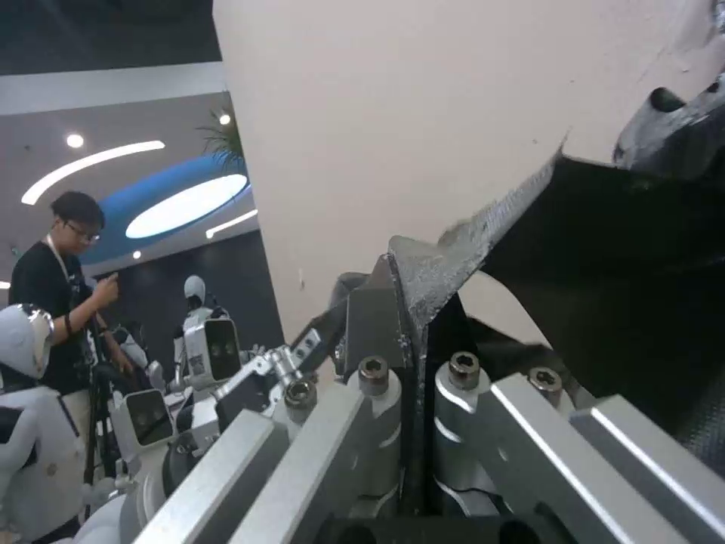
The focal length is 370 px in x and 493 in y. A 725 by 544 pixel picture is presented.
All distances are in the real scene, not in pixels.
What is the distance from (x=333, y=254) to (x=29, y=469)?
103.4 cm

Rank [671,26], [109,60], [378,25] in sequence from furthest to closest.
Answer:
1. [109,60]
2. [378,25]
3. [671,26]

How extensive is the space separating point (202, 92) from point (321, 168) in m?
2.744

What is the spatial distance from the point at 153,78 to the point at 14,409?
271.2 centimetres

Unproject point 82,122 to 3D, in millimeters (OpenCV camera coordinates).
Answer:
(-2370, -951, 3040)

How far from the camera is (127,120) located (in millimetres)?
3194

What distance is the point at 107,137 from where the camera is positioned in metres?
3.227

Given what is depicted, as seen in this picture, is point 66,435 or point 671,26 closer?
point 671,26

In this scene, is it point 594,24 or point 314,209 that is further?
point 314,209

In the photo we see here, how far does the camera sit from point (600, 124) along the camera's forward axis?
439 mm

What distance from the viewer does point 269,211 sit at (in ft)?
5.283

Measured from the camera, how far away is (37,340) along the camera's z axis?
118.5 cm

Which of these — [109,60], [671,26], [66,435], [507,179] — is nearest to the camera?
[671,26]

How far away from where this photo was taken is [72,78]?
293.4 cm

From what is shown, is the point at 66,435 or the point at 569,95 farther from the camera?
the point at 66,435

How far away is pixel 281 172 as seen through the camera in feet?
4.584

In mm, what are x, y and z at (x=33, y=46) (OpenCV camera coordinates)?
(-2581, -1330, 2825)

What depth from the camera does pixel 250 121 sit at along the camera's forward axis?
1600 mm

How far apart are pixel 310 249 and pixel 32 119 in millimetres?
3012

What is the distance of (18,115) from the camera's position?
279.7 centimetres

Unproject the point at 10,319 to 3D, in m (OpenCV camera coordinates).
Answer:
(-1.138, 0.112, 1.164)

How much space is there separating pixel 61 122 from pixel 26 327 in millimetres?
2514

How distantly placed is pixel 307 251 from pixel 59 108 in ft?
9.528
